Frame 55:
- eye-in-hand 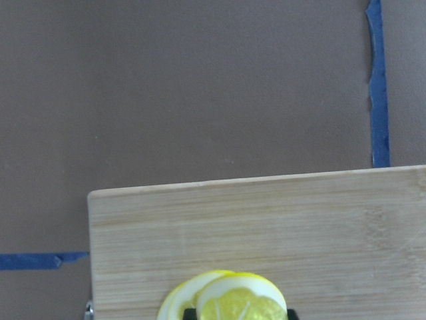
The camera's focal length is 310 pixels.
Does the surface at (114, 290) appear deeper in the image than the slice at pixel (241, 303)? Yes
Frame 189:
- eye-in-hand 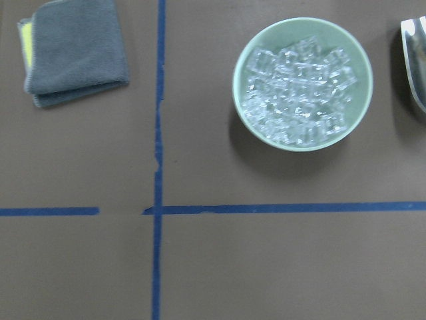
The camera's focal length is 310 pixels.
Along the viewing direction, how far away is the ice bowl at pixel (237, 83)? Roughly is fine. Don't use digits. Thirty-two centimetres
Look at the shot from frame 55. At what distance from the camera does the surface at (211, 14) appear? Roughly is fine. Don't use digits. Nineteen centimetres
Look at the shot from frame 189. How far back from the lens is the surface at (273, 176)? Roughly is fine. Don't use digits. Thirty-six centimetres
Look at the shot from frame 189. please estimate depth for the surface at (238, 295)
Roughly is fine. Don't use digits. Thirty-five centimetres
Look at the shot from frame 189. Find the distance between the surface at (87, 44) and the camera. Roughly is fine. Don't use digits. Thirty-eight centimetres
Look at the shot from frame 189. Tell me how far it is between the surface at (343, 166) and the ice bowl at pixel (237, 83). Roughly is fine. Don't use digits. Fifteen centimetres
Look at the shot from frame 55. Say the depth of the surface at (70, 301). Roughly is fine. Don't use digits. Nineteen centimetres
